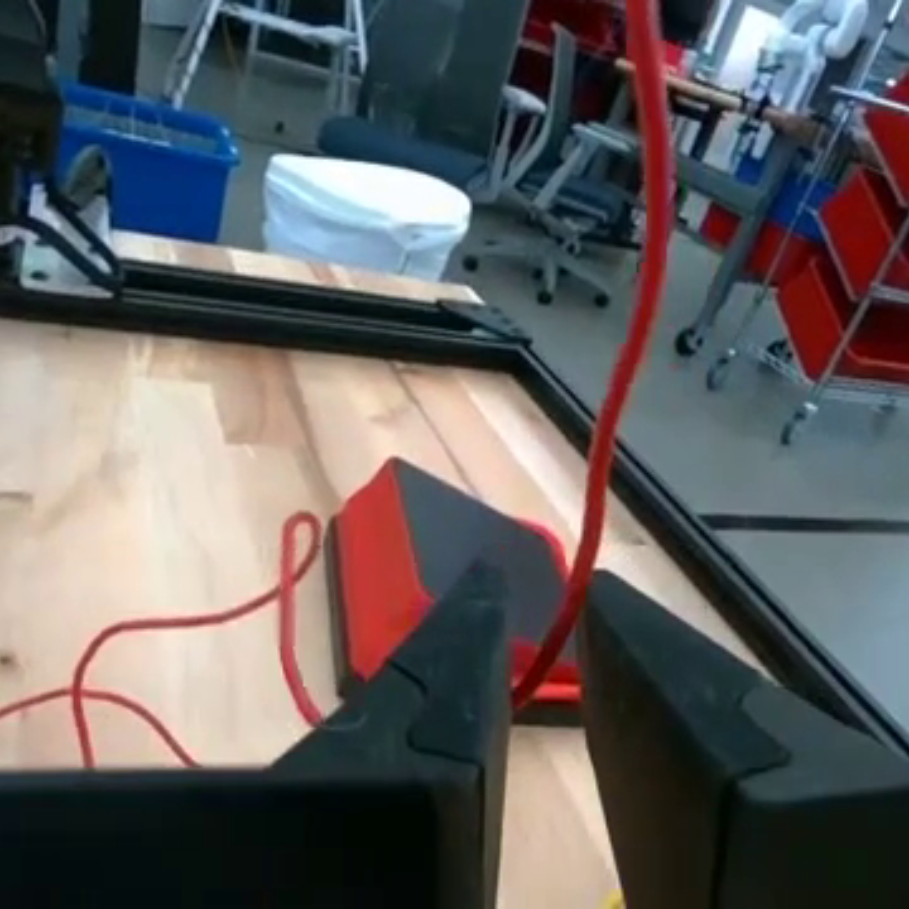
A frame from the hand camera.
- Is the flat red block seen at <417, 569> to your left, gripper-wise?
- yes
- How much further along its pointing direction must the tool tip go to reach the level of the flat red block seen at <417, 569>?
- 16.6 cm
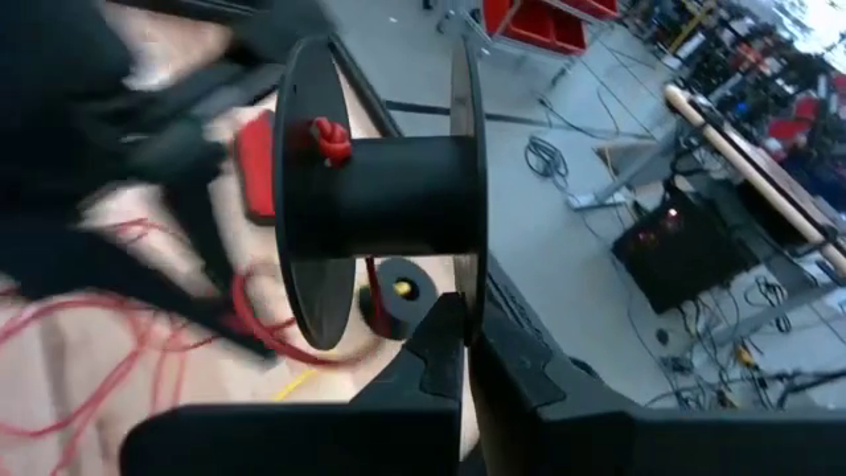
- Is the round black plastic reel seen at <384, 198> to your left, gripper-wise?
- yes
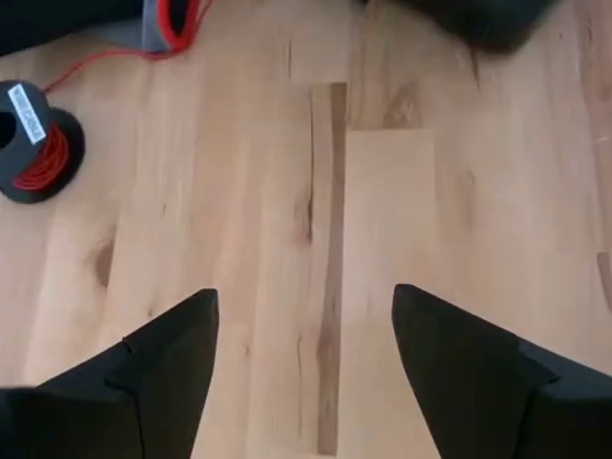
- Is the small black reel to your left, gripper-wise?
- yes
